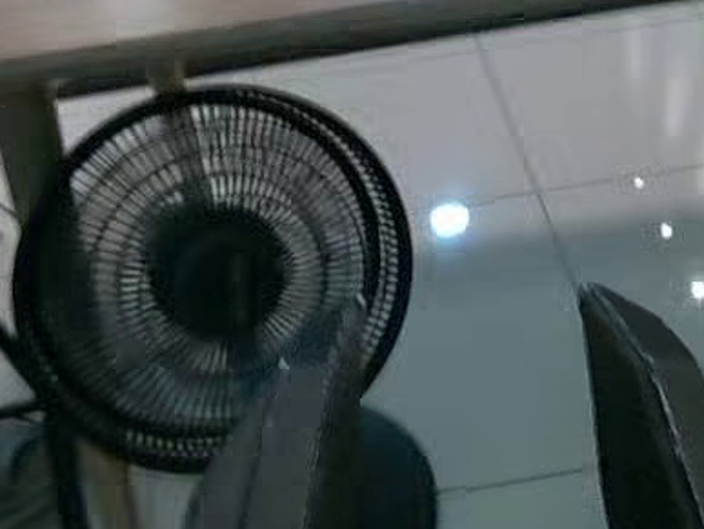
Looking at the spot at (x=44, y=464) and the spot at (x=421, y=506), the camera sits closer to the spot at (x=421, y=506).
Judging by eye, the spot at (x=284, y=300) is 63 centimetres from the camera.
The spot at (x=186, y=15) sits 39 centimetres from the camera.
The spot at (x=171, y=124) appears at a camera distance of 59 centimetres.
The depth of the spot at (x=271, y=237) is 62 centimetres.
Judging by eye, the spot at (x=159, y=453) is 58 centimetres from the camera.
The spot at (x=271, y=237) lies at a distance from the spot at (x=284, y=300) of about 5 centimetres.
